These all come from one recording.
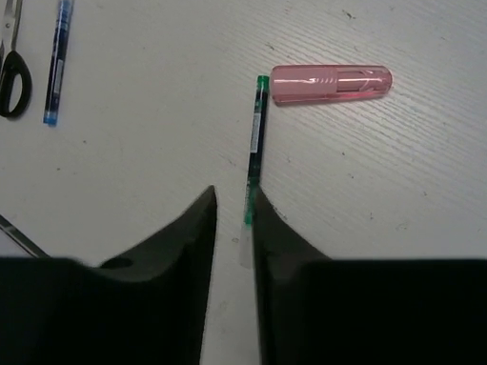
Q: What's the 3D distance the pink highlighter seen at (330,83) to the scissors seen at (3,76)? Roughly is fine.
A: Approx. 12 inches.
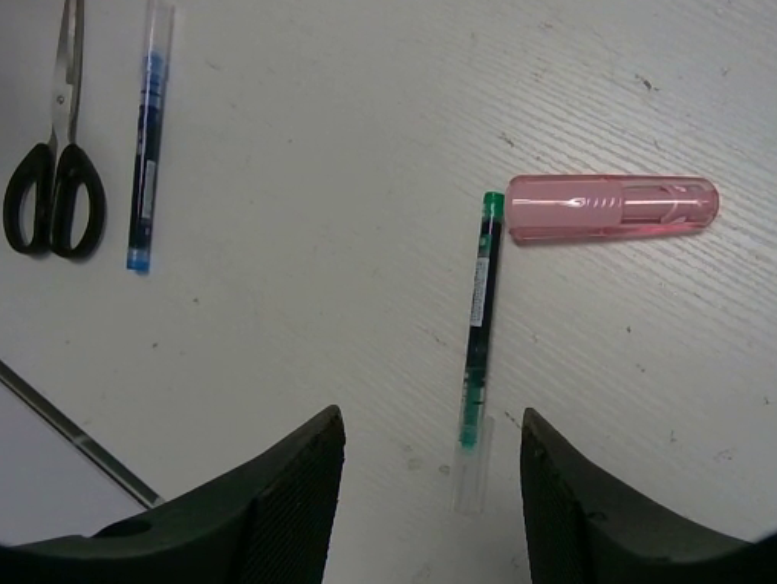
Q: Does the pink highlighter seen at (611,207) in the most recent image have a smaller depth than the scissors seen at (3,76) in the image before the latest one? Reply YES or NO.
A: YES.
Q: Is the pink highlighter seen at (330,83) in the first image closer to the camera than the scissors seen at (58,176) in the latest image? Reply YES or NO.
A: YES.
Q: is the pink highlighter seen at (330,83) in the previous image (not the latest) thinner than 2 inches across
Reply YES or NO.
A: YES.
